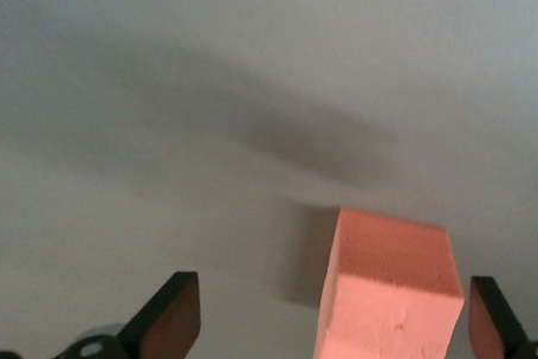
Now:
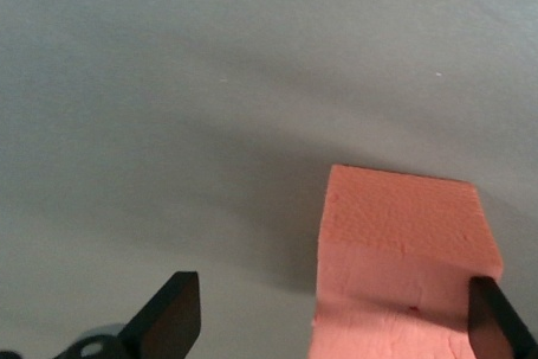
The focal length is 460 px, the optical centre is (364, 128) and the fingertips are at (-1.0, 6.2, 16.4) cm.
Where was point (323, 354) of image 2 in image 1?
[330, 355]
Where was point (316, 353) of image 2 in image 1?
[324, 354]
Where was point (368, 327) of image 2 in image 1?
[365, 338]
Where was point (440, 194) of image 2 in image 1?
[423, 239]
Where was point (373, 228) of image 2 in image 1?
[371, 264]
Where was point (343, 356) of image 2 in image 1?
[345, 357]
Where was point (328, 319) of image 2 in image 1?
[336, 330]
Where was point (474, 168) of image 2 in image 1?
[448, 218]
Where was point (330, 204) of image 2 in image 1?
[338, 241]
